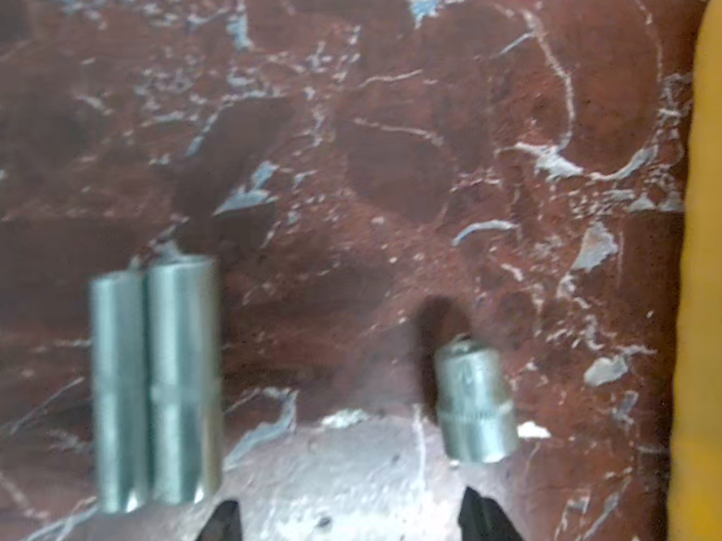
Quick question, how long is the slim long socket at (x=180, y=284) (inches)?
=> 1.9 in
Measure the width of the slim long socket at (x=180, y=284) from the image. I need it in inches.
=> 0.6 in
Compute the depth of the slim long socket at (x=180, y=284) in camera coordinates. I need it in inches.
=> 4.4 in
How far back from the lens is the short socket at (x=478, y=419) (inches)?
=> 5.2 in
